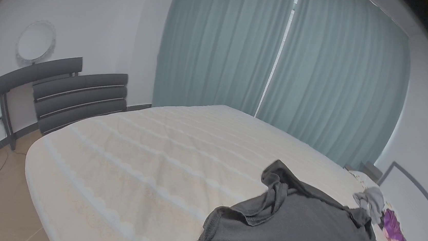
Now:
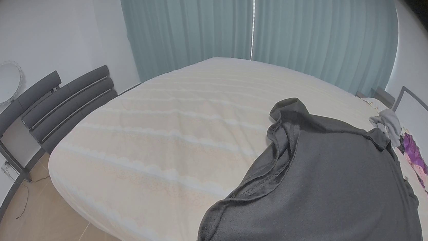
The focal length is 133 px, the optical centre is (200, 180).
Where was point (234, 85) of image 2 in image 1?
[230, 141]
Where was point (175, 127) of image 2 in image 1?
[153, 172]
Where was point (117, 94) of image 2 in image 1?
[125, 106]
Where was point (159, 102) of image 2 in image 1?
[151, 137]
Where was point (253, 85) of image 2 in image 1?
[248, 145]
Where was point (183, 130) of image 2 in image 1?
[160, 179]
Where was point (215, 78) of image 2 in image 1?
[215, 127]
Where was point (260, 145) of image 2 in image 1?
hidden
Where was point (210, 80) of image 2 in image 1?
[209, 129]
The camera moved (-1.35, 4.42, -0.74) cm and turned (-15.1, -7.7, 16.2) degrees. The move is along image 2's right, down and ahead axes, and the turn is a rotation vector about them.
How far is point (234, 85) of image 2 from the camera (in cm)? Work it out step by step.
Same point in image 1: (230, 141)
Lens distortion: too large to triangulate
Depth by eye ≈ 36.8 cm
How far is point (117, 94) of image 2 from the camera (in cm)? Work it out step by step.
Same point in image 1: (125, 106)
Lens distortion: too large to triangulate
Depth by eye ≈ 148.3 cm
